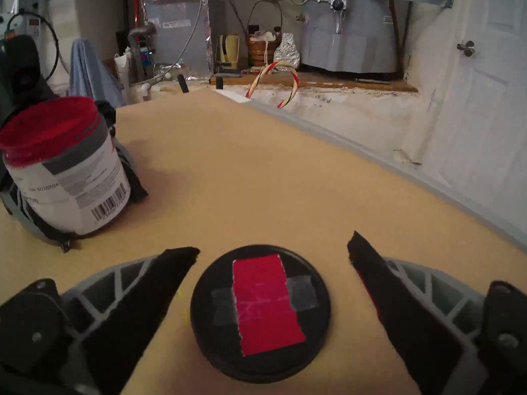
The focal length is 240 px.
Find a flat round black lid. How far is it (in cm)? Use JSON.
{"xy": [261, 312], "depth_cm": 11.8}
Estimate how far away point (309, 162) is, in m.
0.249
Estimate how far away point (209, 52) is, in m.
1.282
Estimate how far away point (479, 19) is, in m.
0.798
